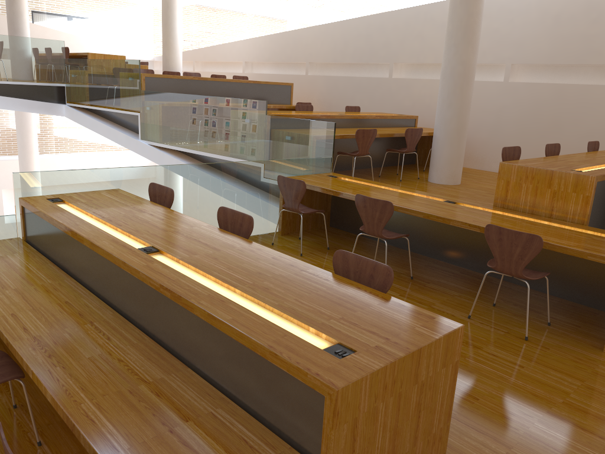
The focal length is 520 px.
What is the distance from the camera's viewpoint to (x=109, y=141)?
15.4 m

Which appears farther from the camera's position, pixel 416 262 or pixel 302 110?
pixel 302 110

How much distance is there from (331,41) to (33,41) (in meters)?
5.47

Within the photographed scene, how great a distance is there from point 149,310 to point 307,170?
3.35 m

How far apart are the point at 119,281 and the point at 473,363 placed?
2.04m

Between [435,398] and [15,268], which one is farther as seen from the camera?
[15,268]

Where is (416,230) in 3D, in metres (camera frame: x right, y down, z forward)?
(1.10, 0.04, 5.07)

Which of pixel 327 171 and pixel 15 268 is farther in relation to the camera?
pixel 327 171

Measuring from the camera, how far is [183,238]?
10.1 feet

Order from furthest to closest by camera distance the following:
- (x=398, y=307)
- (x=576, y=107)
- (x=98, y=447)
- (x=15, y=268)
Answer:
(x=576, y=107), (x=15, y=268), (x=398, y=307), (x=98, y=447)

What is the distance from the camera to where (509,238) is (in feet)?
11.1

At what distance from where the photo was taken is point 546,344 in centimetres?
334

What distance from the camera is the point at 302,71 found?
11.4 meters

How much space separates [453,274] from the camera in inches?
179

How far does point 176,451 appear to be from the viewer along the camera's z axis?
1.76 meters

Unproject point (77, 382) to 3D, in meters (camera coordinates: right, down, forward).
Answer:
(-0.91, 0.63, 2.12)

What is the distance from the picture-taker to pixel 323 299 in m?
2.30

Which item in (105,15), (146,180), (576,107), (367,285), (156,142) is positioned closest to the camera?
(367,285)

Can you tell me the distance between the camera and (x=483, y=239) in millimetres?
4566

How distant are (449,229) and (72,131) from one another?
12814mm

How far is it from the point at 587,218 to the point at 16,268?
404 centimetres

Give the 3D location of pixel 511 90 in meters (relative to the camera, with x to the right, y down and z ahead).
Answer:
(3.16, -2.07, 7.93)

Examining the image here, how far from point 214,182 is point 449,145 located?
10.9 feet
